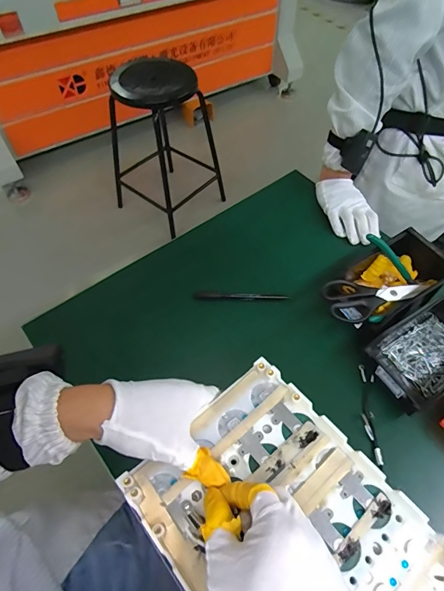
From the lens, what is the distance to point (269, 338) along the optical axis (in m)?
0.588

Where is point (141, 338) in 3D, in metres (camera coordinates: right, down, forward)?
(-0.122, 0.067, 0.584)

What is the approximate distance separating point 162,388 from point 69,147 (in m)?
2.360

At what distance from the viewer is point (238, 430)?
0.351 metres

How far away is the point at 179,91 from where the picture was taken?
1.361m

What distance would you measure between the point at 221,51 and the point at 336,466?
254.6 centimetres

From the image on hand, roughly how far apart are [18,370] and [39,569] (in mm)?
207

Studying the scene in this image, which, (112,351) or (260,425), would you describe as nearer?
(260,425)

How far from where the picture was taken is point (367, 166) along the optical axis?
83.2cm

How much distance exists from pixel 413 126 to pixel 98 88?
5.916 feet

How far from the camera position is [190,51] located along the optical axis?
214.5cm

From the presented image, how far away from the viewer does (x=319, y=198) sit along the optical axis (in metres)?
0.735

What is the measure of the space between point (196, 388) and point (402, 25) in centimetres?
60.5

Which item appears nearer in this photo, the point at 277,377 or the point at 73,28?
the point at 277,377

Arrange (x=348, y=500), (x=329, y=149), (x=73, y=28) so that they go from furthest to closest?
(x=73, y=28) → (x=329, y=149) → (x=348, y=500)

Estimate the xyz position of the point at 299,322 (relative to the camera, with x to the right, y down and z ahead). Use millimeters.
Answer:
(126, 44, 600)

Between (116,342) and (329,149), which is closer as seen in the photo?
(116,342)

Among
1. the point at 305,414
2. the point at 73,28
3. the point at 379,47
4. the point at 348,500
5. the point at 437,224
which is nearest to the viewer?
the point at 348,500

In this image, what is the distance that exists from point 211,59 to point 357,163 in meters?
2.033

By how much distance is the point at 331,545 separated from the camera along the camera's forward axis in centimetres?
30.0

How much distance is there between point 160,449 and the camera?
1.004 ft

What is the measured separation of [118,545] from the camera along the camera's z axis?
47.4cm

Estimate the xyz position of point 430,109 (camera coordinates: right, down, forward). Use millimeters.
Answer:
(406, -362, 709)
